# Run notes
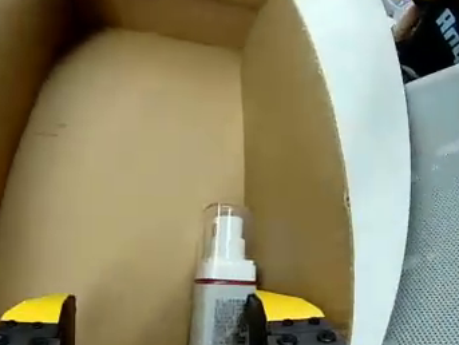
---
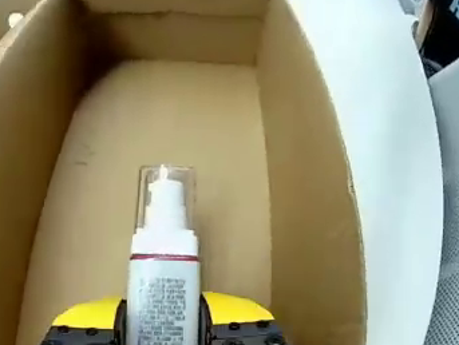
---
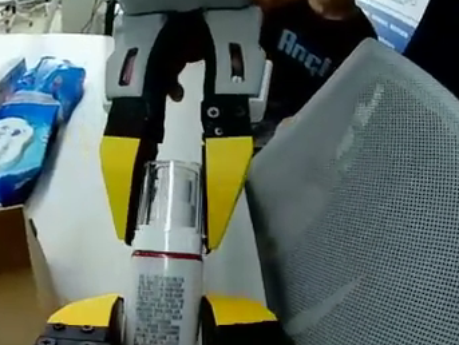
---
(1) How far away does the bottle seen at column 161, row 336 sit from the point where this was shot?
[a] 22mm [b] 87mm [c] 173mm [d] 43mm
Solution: b
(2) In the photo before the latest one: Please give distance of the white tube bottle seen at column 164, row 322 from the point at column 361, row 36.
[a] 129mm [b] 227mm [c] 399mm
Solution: c
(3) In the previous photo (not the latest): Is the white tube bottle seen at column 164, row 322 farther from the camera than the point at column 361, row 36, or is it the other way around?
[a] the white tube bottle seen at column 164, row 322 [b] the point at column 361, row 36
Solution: b
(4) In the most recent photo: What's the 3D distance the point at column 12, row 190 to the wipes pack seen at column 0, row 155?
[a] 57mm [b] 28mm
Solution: a
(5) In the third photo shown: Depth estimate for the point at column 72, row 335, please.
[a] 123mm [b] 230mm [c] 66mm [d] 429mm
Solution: c
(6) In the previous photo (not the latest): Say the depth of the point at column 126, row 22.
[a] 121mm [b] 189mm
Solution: b
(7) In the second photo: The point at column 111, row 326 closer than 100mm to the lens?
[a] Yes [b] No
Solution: a
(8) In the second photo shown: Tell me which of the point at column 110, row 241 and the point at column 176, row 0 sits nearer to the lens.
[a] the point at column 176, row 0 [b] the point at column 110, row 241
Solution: b
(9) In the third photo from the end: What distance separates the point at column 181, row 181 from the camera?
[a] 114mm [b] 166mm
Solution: b
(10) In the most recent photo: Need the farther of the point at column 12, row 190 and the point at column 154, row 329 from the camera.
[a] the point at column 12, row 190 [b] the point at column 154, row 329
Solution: a
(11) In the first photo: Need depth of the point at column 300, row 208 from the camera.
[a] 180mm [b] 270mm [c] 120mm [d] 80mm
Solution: c
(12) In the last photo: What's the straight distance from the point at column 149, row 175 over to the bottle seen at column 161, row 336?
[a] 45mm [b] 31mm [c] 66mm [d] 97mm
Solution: c
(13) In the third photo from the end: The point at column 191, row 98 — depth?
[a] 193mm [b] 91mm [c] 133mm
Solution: a
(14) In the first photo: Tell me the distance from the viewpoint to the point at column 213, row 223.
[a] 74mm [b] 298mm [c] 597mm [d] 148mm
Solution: d
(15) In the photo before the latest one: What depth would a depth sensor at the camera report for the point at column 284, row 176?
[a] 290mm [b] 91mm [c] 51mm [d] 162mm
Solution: d
